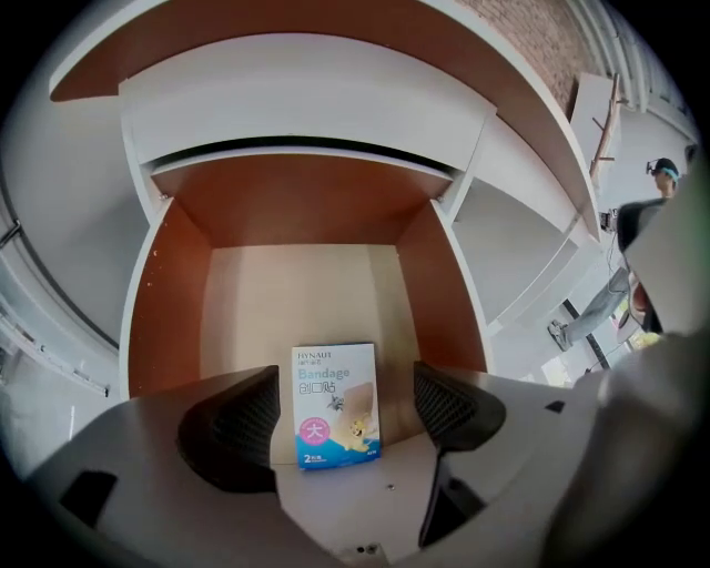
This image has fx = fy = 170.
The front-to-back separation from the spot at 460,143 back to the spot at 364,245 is 14 centimeters.
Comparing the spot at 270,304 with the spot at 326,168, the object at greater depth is the spot at 270,304.
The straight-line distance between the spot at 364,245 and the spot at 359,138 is 15 centimeters.
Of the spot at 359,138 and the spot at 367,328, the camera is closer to the spot at 359,138.
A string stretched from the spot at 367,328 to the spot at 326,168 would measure 18 centimeters.
